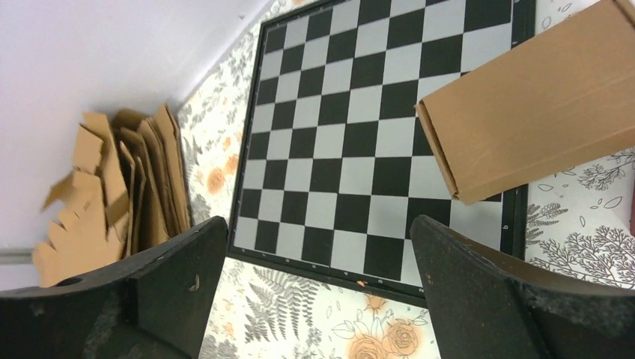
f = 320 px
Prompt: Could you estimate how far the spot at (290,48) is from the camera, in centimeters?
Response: 39.6 cm

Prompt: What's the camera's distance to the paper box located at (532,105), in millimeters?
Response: 208 mm

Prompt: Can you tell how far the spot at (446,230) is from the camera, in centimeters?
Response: 11.9 cm

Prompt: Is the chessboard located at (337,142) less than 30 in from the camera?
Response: yes

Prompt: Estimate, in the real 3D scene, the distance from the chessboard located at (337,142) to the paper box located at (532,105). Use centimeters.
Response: 17.1 cm

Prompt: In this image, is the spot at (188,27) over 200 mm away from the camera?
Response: yes

